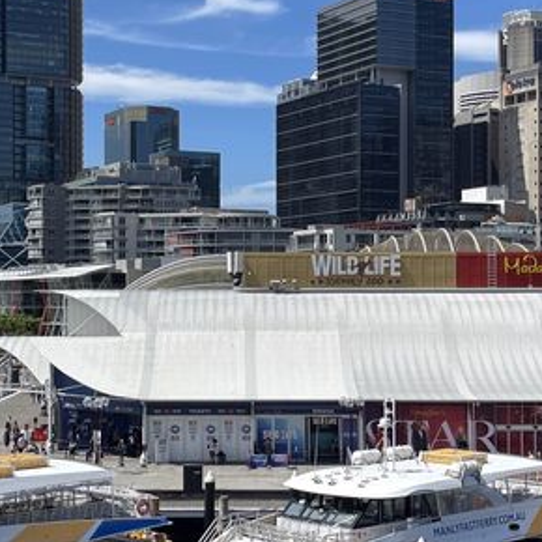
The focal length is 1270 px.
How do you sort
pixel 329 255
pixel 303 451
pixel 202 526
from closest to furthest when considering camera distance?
pixel 202 526 < pixel 303 451 < pixel 329 255

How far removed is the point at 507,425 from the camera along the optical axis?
5900 centimetres

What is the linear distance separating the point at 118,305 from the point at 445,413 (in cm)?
1784

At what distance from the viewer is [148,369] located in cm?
6010

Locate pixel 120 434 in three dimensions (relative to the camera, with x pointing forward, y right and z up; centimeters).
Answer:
(6128, -726, -789)

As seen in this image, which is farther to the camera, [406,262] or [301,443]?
[406,262]

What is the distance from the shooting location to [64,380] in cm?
6140

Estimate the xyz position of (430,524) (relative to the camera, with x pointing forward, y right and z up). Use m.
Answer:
(39.61, 4.89, -7.78)

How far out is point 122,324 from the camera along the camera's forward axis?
64.7 meters

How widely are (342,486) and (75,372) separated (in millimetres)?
23399

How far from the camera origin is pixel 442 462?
4407 cm

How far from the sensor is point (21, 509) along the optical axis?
41792 mm

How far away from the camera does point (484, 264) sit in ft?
235

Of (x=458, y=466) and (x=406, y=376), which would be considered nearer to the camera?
(x=458, y=466)

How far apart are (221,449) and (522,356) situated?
1547 cm

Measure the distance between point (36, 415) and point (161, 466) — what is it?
1472cm

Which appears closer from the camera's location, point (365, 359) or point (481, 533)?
point (481, 533)

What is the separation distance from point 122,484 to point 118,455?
7.28 m

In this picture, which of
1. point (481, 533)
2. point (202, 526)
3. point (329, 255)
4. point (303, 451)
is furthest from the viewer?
point (329, 255)

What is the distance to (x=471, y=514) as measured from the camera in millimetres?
41092

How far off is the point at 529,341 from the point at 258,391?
14.4 meters

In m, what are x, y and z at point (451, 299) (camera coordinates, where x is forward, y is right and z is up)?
(66.95, 9.36, -1.51)

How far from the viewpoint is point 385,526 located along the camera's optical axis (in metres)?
38.6
